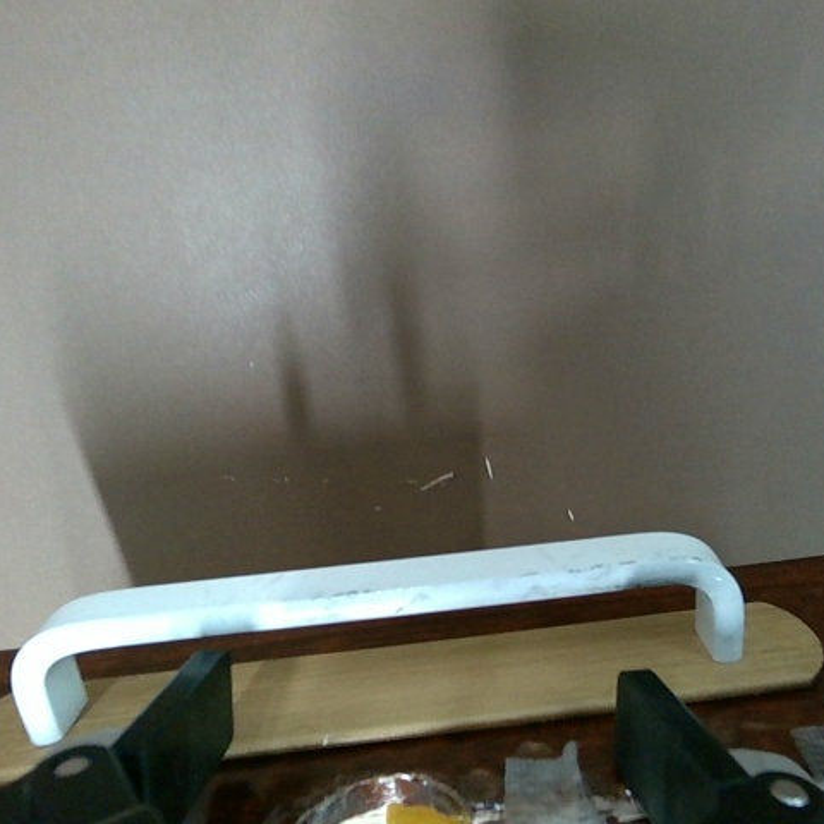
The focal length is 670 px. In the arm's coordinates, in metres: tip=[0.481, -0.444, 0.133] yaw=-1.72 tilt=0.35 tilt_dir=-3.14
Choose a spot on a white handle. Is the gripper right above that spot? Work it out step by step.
White handle: at (654, 558)
Spot straight below the gripper: (428, 425)
Error right in the picture ≈ 0.056 m
Error up in the picture ≈ 0.026 m (measured parallel to the ground, though from here the point appears below the landing spot)
Picture right, in the arm's axes = (cos(yaw), sin(yaw)) = (cos(-1.72), sin(-1.72)) = (-0.149, -0.989)
Picture up, in the arm's axes = (-sin(yaw), cos(yaw)) = (0.989, -0.149)
Move = error right × picture right + error up × picture up = 0.056 × (-0.149, -0.989) + 0.026 × (0.989, -0.149) = (0.017, -0.059) m
Target = tip + move = (0.481, -0.444) + (0.017, -0.059) = (0.498, -0.503) m
Length of the move = √(0.017² + (-0.059)²) = 0.061 m
Lined up (within 0.02 m)? 0.061 ≥ 0.02, so no
